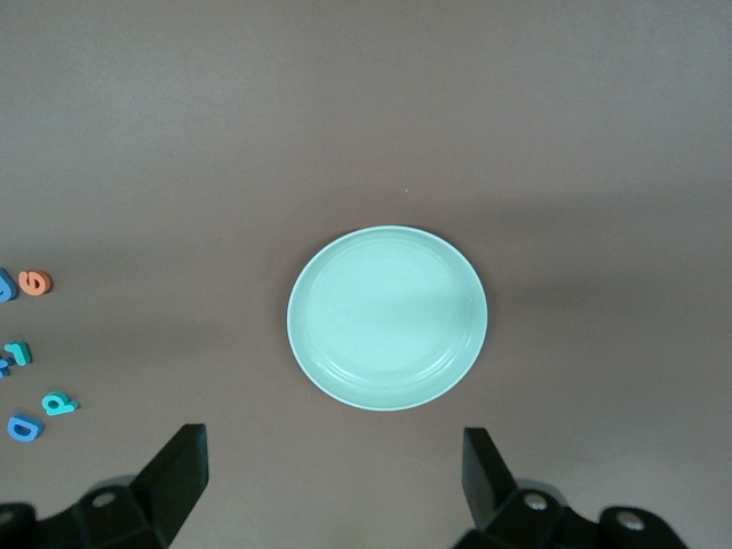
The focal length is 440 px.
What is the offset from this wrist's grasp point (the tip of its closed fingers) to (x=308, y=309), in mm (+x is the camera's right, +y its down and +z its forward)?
(-51, -26, 287)

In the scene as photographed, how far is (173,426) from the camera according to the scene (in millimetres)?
502

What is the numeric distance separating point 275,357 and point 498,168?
0.299m

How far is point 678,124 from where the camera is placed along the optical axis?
1.341ft

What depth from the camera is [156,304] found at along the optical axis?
456 millimetres

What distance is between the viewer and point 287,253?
442 millimetres

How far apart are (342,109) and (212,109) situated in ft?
0.389

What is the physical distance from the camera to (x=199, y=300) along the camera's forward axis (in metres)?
0.456

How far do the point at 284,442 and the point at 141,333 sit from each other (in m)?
0.199

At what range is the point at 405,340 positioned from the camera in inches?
18.41

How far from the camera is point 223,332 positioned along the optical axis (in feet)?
1.532

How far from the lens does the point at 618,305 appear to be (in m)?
0.462

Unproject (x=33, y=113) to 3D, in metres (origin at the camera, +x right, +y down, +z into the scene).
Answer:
(-0.305, -0.148, 0.399)

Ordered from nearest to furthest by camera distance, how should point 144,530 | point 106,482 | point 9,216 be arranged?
point 144,530, point 9,216, point 106,482

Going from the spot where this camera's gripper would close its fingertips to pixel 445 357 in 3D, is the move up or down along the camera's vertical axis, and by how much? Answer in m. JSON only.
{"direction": "down", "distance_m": 0.026}

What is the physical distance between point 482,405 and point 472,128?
297 millimetres

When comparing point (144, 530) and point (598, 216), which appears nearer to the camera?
point (144, 530)

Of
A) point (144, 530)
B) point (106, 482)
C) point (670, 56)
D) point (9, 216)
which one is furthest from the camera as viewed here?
point (106, 482)

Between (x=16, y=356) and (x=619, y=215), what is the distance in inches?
25.03

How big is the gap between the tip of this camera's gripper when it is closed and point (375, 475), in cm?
40.4

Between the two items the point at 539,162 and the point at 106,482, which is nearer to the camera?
the point at 539,162

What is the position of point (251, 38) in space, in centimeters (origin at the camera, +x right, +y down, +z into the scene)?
(-10.3, -20.8, 38.3)

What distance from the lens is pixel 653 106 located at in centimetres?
40.4

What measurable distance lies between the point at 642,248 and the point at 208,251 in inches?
17.17

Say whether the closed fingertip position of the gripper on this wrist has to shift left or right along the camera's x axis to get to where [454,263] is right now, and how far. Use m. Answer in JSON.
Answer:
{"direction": "right", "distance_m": 0.094}

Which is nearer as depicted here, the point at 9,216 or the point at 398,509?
the point at 9,216

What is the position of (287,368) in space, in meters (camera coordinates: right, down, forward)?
(-0.088, 0.101, 0.481)
